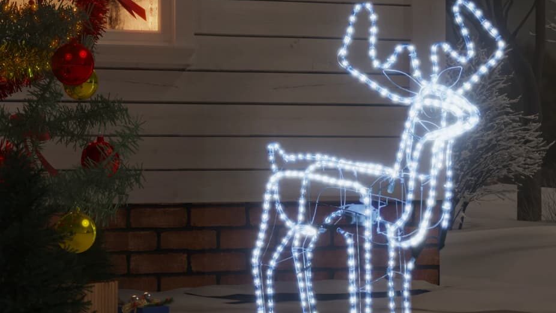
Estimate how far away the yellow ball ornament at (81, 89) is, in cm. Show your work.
Edges: (67, 95), (97, 79)
True size: about 13.6 cm
Size in pixels = sqrt((97 - 67)^2 + (95 - 79)^2) = 34 px
Focal length: about 1030 px
Distance from the camera = focal length * true size / size in pixels = 1030 * 13.6 / 34 = 412.0 cm
